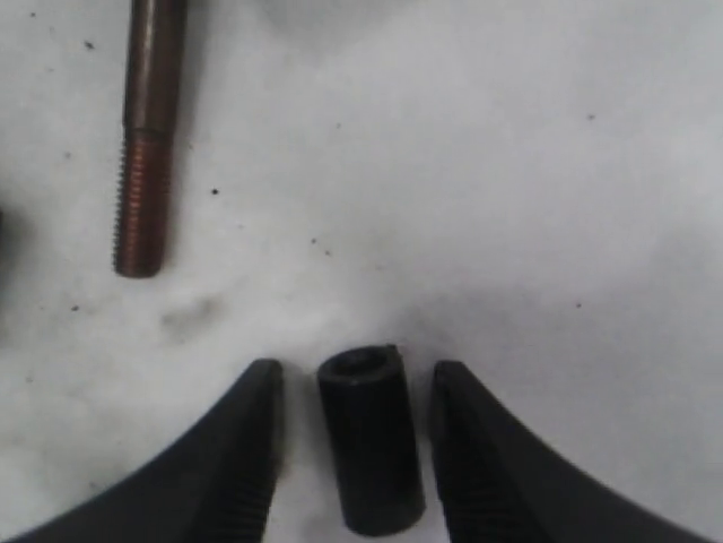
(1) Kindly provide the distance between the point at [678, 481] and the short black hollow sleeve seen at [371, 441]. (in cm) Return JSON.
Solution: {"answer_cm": 7.4}
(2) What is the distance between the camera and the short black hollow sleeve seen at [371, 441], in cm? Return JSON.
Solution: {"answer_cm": 10.8}
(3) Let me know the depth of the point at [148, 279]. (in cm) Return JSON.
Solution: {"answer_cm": 12.0}
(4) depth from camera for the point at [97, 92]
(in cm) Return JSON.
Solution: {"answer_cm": 11.5}
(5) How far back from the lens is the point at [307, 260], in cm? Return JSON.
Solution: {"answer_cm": 12.0}
